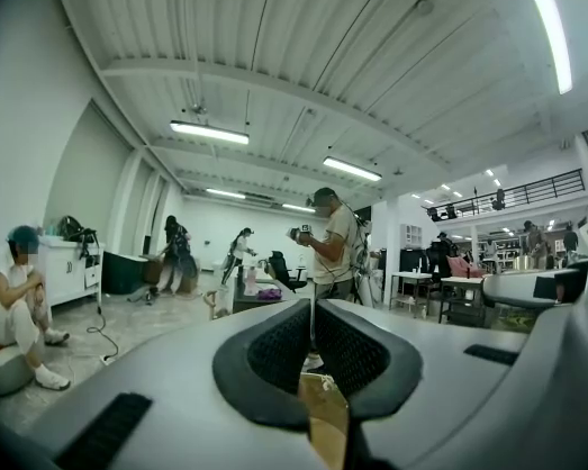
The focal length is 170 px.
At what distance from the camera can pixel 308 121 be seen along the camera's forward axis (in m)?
2.065

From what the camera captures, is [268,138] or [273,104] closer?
[273,104]

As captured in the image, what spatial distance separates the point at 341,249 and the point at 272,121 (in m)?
2.078

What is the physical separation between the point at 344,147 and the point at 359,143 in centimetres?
27.2

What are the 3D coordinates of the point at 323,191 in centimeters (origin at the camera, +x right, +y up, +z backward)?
(24.5, 36.6, -138.0)

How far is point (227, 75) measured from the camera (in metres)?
1.235

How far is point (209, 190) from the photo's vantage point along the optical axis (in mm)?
4796

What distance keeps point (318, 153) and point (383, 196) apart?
224.1cm

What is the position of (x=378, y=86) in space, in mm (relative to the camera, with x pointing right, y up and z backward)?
(883, 1594, -1273)

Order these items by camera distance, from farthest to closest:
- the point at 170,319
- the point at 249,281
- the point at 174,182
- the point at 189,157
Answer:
1. the point at 174,182
2. the point at 189,157
3. the point at 170,319
4. the point at 249,281

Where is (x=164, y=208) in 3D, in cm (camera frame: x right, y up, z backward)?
(-353.9, 63.5, -405.0)

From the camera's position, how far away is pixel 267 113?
6.454 feet

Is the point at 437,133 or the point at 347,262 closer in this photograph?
the point at 347,262

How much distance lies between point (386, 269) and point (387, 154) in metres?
2.508

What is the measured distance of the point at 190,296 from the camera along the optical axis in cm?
295.4

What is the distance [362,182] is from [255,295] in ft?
12.020

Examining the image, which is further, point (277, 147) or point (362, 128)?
point (277, 147)

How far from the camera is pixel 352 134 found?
2178mm

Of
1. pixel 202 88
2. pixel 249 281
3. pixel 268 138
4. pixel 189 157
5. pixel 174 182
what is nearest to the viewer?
pixel 249 281

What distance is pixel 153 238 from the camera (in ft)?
12.863

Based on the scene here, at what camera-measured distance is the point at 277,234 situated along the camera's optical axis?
17.835 feet

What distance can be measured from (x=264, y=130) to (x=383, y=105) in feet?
5.829

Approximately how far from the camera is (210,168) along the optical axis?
3864 millimetres
